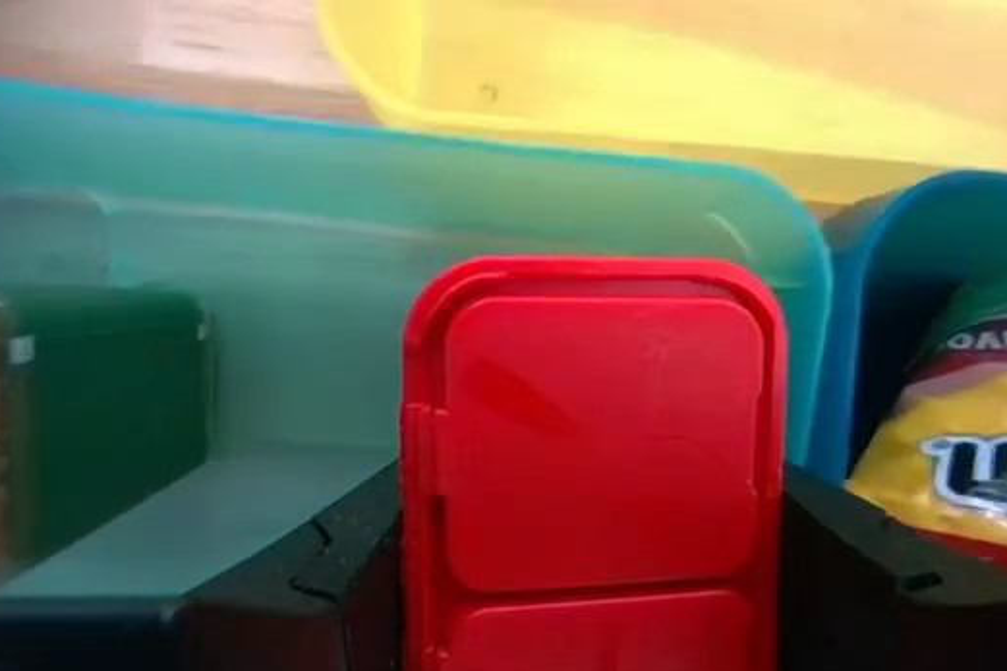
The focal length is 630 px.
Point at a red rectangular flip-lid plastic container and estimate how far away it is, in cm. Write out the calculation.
Location: (592, 474)
Edge pixels: (402, 476), (779, 476)
Size in the image = 779 - 402 = 377 px
Real size ≈ 4.5 cm
Depth = focal length * real size / size in the image = 630 * 4.5 / 377 = 7.5 cm
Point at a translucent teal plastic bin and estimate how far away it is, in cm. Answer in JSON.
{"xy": [478, 215], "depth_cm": 15.7}
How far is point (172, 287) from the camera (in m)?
0.154
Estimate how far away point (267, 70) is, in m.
0.151
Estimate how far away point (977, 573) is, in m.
0.062
